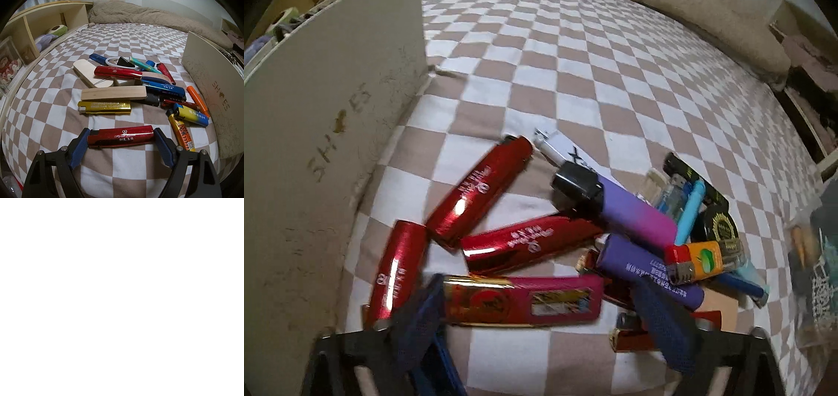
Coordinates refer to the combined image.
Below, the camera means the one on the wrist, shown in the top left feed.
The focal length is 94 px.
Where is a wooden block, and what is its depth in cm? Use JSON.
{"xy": [113, 94], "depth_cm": 13.0}
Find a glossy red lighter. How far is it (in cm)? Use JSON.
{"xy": [122, 138], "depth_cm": 10.3}
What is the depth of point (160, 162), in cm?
9.2
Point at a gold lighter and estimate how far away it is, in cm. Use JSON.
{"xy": [105, 107], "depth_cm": 12.8}
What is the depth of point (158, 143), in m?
0.09
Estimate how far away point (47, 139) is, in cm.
10.2
